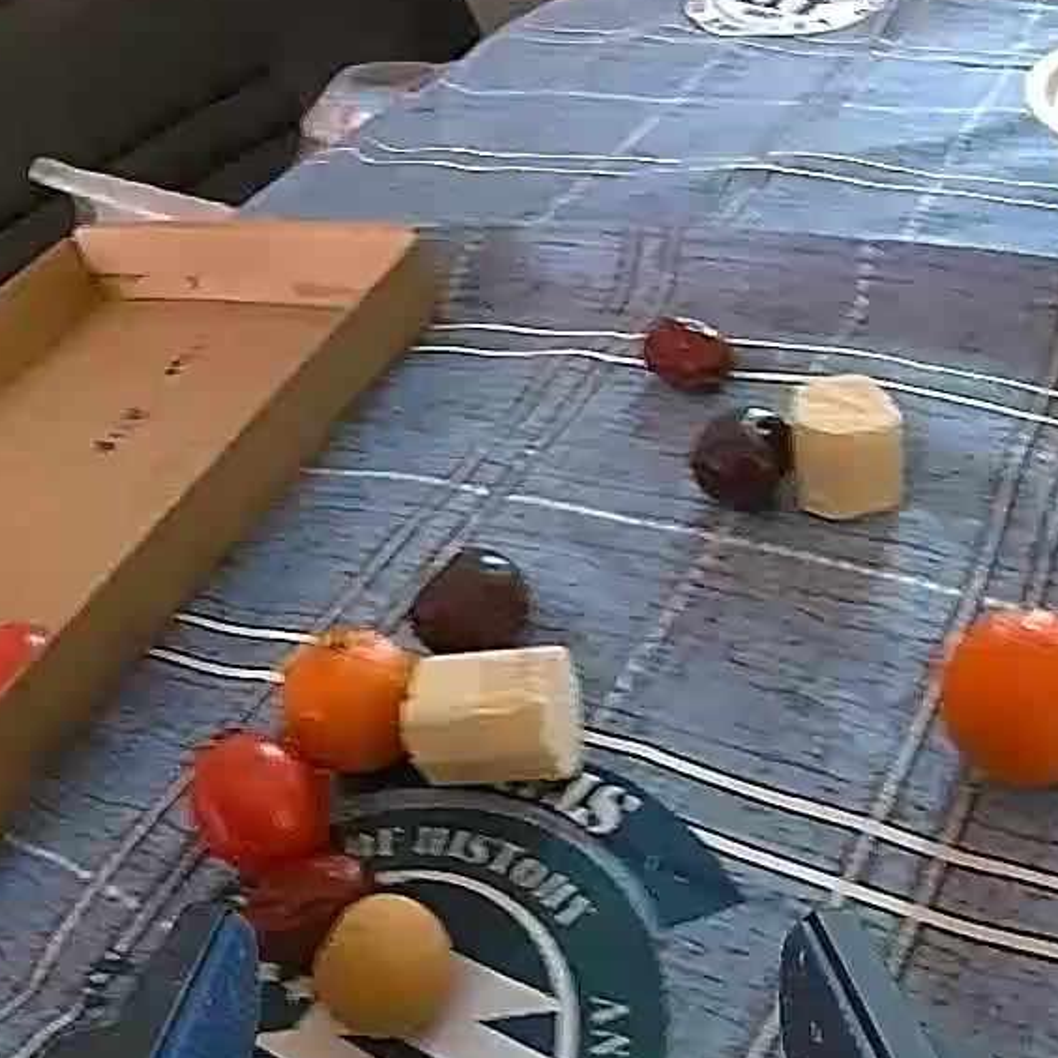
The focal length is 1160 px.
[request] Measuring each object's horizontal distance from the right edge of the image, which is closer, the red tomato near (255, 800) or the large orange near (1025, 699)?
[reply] The large orange.
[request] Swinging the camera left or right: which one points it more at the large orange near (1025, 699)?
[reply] Right.
